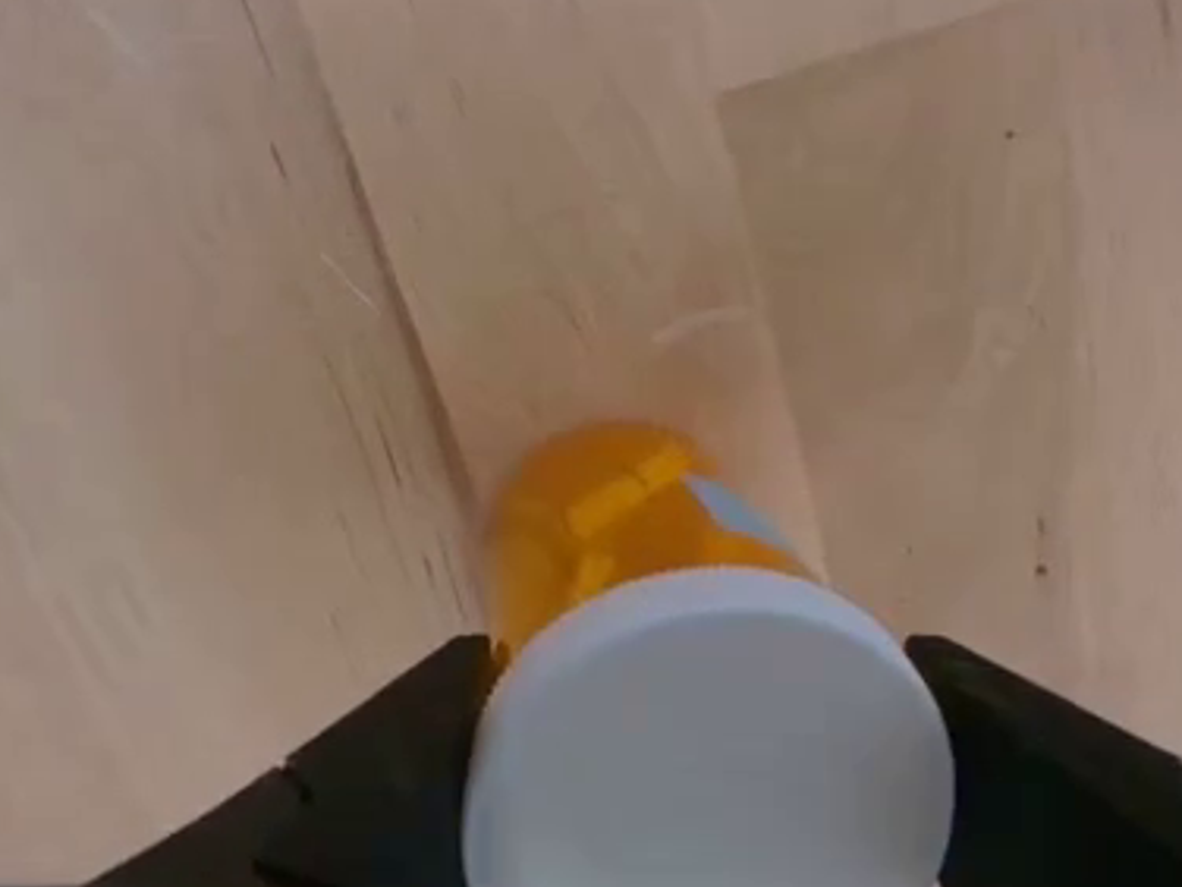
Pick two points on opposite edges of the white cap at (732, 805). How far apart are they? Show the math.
True size ≈ 4.2 cm
Edge pixels: (469, 805), (950, 805)
Size in the image = 950 - 469 = 481 px
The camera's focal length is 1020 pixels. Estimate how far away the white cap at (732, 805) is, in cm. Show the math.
Depth = focal length × true size / size in the image = 1020 × 4.2 / 481 = 8.9 cm
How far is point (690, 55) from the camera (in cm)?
13.0
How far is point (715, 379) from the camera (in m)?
0.145
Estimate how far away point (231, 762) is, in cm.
15.4
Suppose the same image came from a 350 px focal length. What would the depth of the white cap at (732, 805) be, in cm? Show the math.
Depth = focal length × true size / size in the image = 350 × 4.2 / 481 = 3.1 cm
